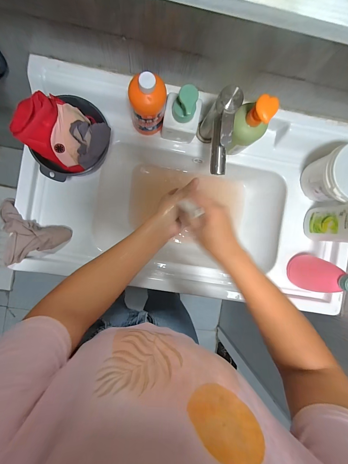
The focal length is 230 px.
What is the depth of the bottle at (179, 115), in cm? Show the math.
Endpoints: (188, 84), (177, 142)
Actual size ≈ 12.1 cm
Apparent size = sqrt((188 - 177)^2 + (142 - 84)^2) = 59 px
Depth = focal length * actual size / apparent size = 230 * 12.1 / 59 = 47.2 cm
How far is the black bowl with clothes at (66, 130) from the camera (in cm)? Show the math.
Endpoints: (32, 94), (93, 170)
Actual size ≈ 19.8 cm
Apparent size = sqrt((93 - 32)^2 + (170 - 94)^2) = 97 px
Depth = focal length * actual size / apparent size = 230 * 19.8 / 97 = 46.9 cm
